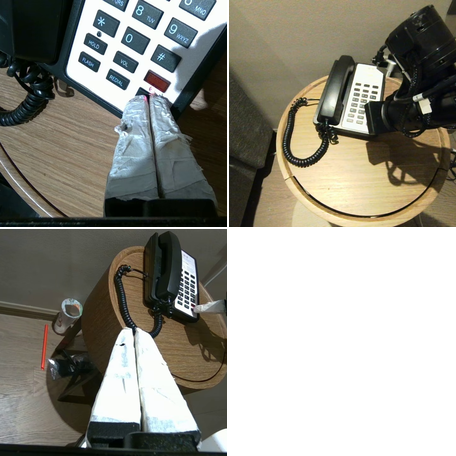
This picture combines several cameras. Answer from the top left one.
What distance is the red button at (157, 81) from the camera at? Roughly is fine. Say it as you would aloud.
eleven centimetres
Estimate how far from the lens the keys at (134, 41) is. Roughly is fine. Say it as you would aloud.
eleven centimetres
